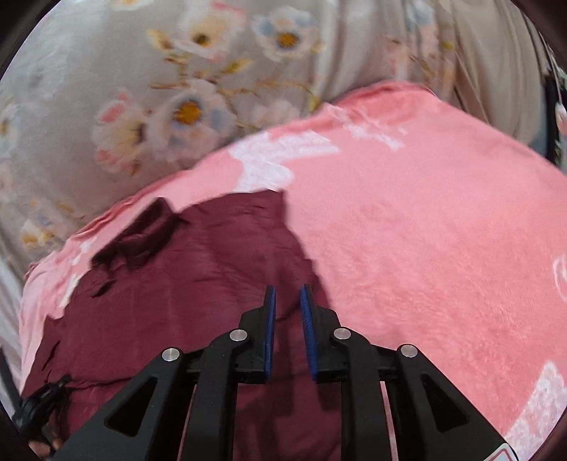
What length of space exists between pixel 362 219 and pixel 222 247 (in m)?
0.144

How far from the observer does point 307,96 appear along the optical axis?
488 mm

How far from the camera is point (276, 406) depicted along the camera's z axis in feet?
0.340

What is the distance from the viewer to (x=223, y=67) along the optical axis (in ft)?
1.245

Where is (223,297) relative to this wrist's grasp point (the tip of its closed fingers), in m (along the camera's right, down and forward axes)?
(-0.051, 0.011, 0.038)

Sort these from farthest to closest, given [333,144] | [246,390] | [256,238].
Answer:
1. [333,144]
2. [256,238]
3. [246,390]

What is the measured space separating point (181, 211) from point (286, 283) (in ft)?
0.779

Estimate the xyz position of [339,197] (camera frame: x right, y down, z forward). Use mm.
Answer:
(66, -49, 257)

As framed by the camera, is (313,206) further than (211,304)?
Yes

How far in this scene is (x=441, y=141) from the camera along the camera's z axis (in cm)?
28.9

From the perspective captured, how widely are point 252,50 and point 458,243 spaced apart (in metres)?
0.546

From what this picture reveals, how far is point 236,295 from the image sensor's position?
0.165 metres

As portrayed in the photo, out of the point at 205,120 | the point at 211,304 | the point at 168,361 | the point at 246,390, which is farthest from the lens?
the point at 205,120

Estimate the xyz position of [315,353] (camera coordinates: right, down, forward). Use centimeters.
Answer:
(1.1, 4.2, 7.3)

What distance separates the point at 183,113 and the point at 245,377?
53.2cm

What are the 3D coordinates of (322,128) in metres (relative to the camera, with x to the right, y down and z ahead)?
(0.088, -0.261, 0.471)

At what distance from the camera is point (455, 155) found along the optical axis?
24.9cm

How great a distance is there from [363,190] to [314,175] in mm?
87

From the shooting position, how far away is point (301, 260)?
16.8 cm

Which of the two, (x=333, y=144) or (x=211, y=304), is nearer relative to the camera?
(x=211, y=304)

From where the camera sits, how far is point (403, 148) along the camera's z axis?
0.303 metres

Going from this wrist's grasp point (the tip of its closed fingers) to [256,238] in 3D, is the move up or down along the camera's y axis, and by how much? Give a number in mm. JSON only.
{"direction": "up", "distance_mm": 36}

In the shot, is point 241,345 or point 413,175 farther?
point 413,175

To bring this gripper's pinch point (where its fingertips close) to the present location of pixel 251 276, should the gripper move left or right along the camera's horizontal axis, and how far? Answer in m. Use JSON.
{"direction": "left", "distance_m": 0.028}

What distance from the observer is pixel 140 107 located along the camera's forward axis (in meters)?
0.342

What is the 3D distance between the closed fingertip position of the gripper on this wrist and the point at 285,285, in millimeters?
29

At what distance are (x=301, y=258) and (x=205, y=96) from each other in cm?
46.6
